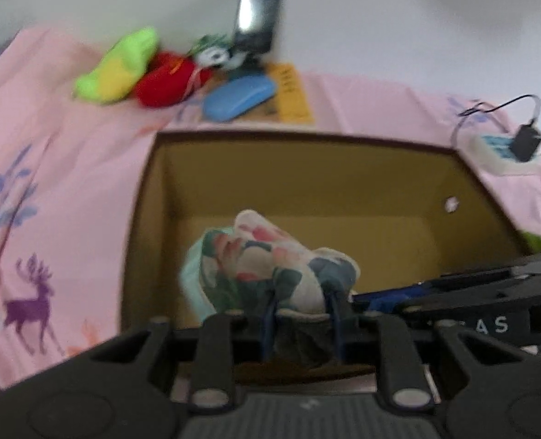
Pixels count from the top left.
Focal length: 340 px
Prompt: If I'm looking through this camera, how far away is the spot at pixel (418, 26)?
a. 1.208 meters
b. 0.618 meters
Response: b. 0.618 meters

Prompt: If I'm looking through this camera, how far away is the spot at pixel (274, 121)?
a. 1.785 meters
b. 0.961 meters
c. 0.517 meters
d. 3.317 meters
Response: c. 0.517 meters

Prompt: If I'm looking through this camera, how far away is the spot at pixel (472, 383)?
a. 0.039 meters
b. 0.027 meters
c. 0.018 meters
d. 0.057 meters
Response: d. 0.057 meters

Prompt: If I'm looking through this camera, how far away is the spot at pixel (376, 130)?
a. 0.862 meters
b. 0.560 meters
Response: b. 0.560 meters

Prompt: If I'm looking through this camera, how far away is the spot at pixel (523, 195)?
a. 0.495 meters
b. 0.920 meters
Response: a. 0.495 meters

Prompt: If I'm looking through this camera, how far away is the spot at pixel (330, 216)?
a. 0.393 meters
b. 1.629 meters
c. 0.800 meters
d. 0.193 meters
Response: a. 0.393 meters

